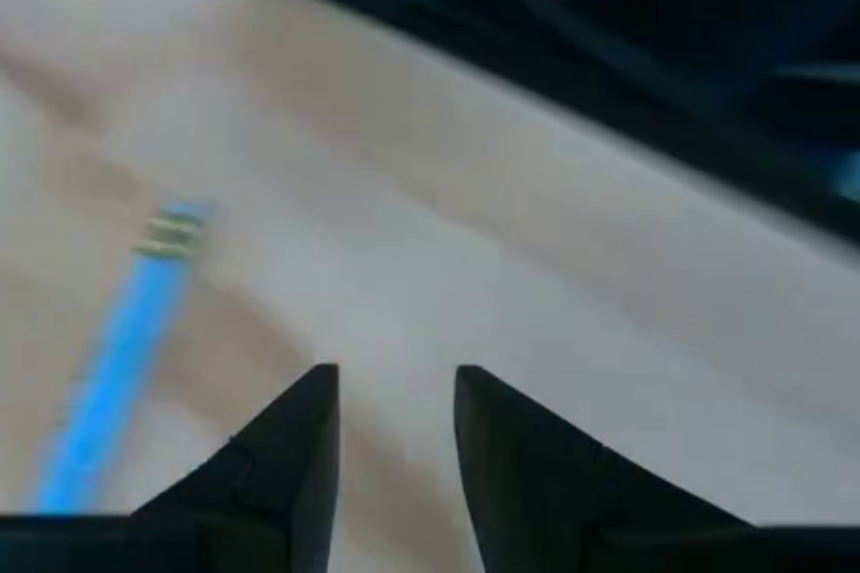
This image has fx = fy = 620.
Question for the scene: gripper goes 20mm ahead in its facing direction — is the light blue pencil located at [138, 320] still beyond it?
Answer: Yes
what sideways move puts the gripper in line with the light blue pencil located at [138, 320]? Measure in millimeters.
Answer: 65mm left
